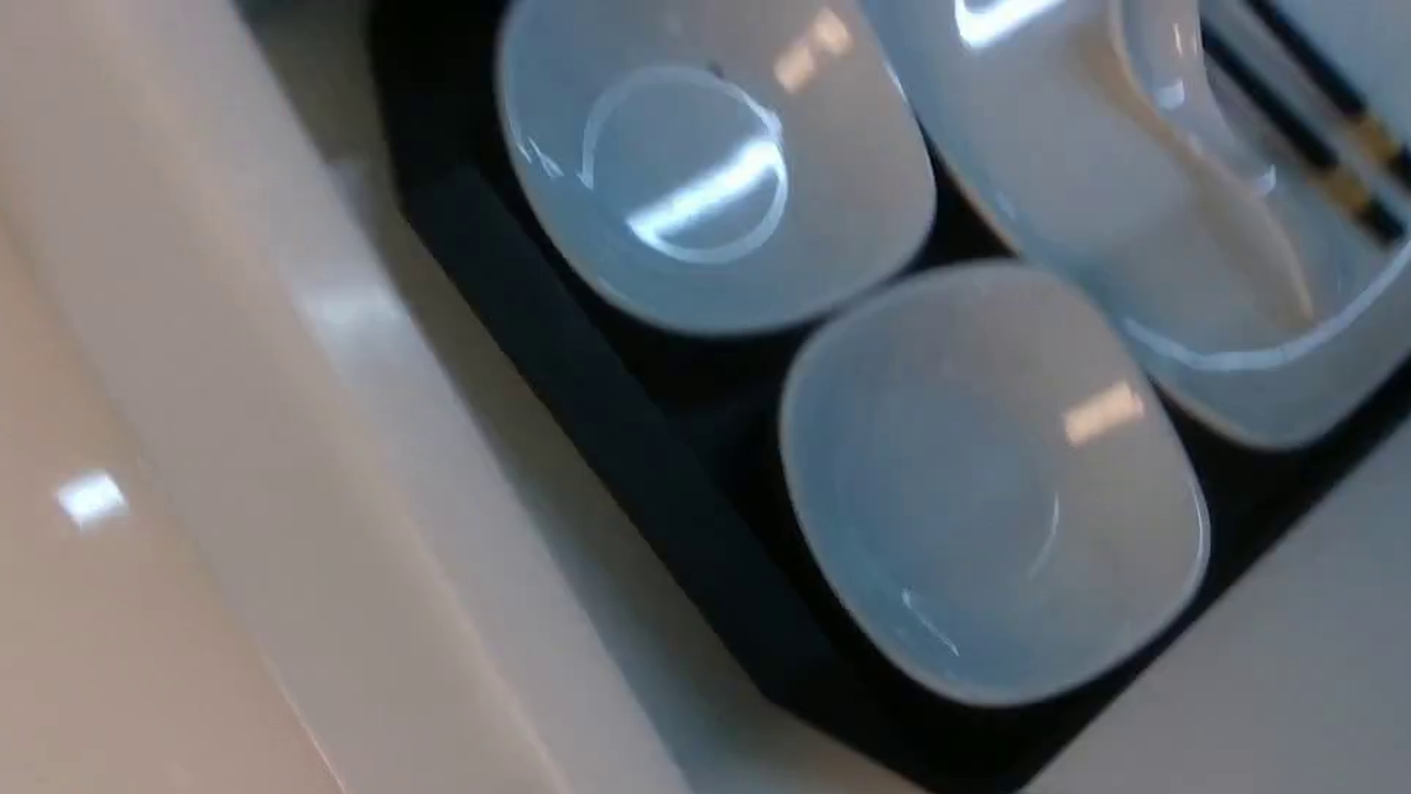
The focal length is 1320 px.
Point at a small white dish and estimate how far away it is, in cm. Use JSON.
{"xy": [993, 485], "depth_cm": 38.6}
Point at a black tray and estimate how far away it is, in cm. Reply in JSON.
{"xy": [662, 400], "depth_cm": 36.5}
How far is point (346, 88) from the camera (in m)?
0.36
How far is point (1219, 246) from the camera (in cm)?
43.1
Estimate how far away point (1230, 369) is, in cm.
41.1
